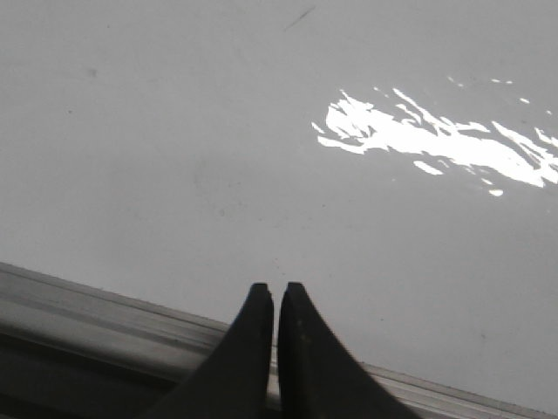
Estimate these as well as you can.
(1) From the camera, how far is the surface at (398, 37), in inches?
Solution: Roughly 7.3 in.
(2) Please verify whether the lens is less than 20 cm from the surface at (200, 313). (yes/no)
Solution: Yes
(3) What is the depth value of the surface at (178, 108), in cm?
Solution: Close to 17.3 cm.
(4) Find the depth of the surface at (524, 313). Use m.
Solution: Somewhere near 0.163 m.
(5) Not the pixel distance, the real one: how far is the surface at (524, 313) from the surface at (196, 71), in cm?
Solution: My estimate is 15.9 cm.
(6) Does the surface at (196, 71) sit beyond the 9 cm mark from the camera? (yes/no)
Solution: Yes
